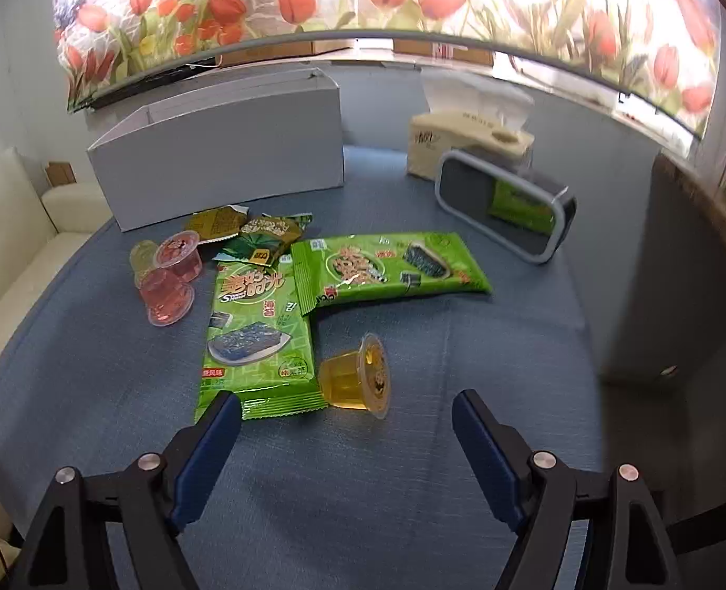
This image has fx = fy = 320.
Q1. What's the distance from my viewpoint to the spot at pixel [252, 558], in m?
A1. 0.121 metres

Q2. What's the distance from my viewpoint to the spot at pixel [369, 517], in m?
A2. 0.141 metres

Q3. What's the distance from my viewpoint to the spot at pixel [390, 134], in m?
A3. 0.513 metres

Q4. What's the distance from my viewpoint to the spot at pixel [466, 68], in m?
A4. 0.419 metres

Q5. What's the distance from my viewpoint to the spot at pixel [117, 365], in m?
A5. 0.196 metres

